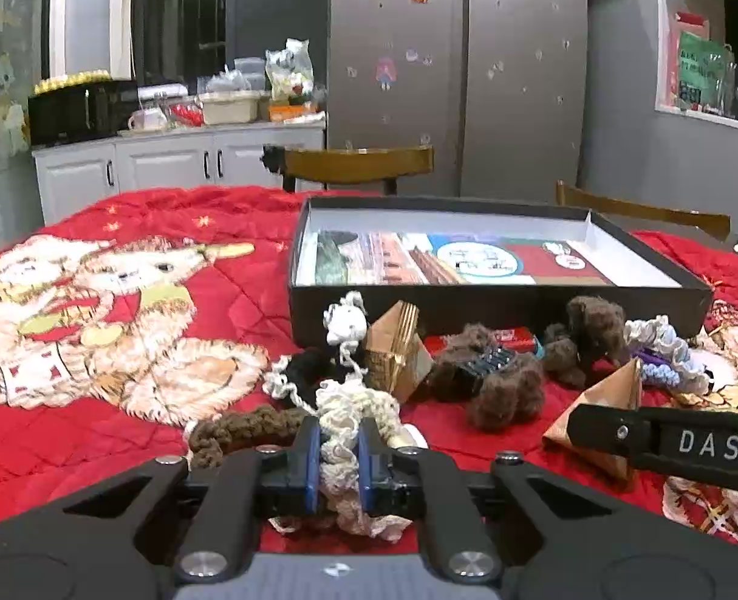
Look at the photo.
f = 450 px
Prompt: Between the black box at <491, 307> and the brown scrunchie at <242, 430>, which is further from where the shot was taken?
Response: I'd go with the black box.

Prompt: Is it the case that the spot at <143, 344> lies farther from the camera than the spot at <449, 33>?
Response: No.

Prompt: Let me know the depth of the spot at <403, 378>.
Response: 0.212m or so.

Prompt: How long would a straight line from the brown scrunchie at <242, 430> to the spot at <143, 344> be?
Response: About 0.126m.

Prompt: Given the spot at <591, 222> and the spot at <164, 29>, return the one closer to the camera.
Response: Going with the spot at <591, 222>.

